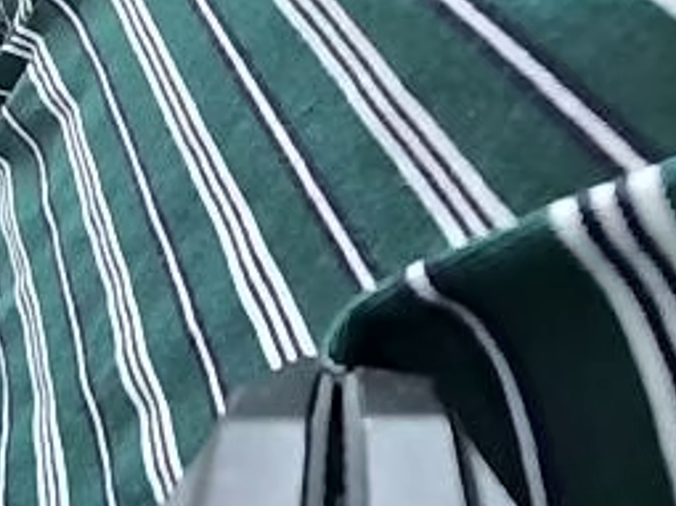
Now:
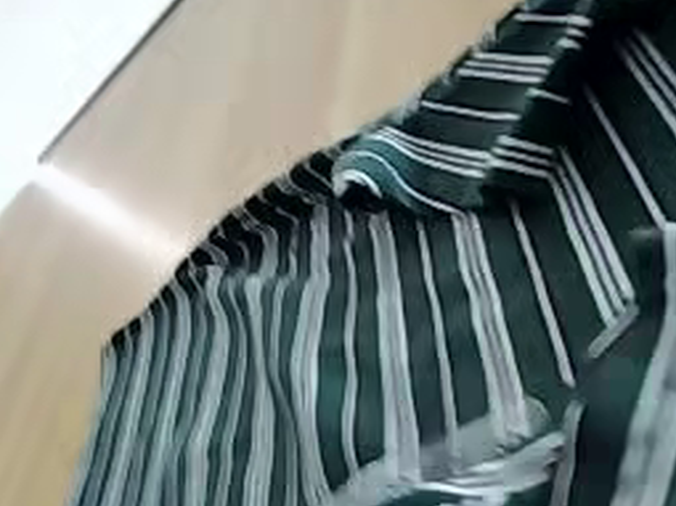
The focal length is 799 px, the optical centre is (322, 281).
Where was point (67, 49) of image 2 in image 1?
out of view
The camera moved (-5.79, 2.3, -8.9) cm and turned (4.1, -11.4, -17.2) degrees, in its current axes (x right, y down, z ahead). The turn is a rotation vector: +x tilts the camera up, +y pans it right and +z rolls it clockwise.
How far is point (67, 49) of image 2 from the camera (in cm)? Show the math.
Same point in image 1: out of view, so can't triangulate
Estimated depth ≈ 90.2 cm
